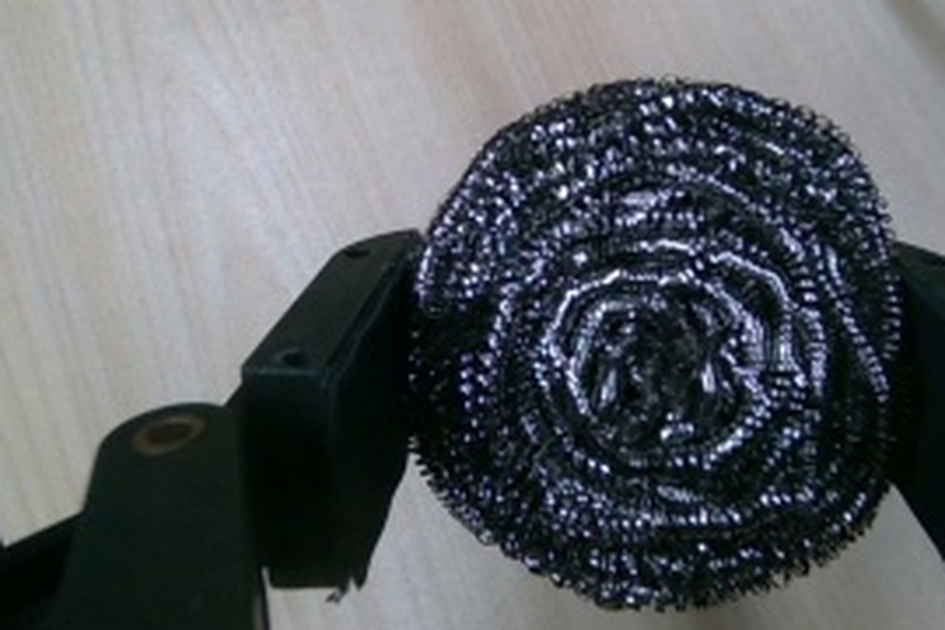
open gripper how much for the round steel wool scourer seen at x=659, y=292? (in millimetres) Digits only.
45
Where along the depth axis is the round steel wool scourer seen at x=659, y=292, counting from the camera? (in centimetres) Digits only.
6.7
